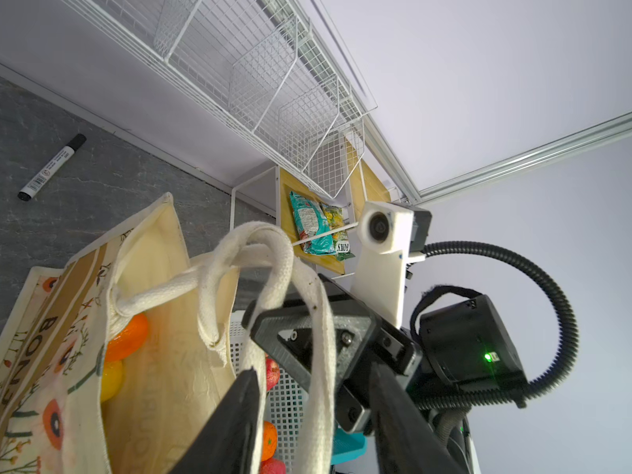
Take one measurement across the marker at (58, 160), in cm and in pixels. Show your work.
Actual size ≈ 13.5 cm
Edge pixels: (21, 199), (84, 135)
Size in pixels = √((84 - 21)² + (199 - 135)²) = 90 px
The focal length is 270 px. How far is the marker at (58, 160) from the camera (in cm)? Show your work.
Distance from the camera = focal length · actual size / size in pixels = 270 · 13.5 / 90 = 40.5 cm
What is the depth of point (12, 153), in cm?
37.8
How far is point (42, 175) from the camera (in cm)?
38.8
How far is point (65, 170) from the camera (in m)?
0.422
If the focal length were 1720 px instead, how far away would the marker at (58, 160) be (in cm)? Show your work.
Distance from the camera = focal length · actual size / size in pixels = 1720 · 13.5 / 90 = 258.0 cm
